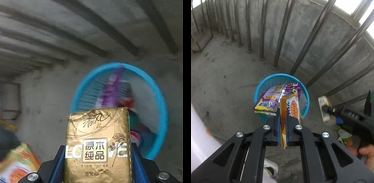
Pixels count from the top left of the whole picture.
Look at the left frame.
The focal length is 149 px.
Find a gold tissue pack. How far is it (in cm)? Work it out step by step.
Pixel: (98, 158)
Edges: (65, 156), (130, 153)
Size in the image = √((130 - 65)² + (156 - 153)²) = 65 px
Physical size ≈ 4.7 cm
Depth = focal length · physical size / size in the image = 149 · 4.7 / 65 = 10.8 cm
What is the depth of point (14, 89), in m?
1.233
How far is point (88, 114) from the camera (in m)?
0.120
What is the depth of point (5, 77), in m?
1.405
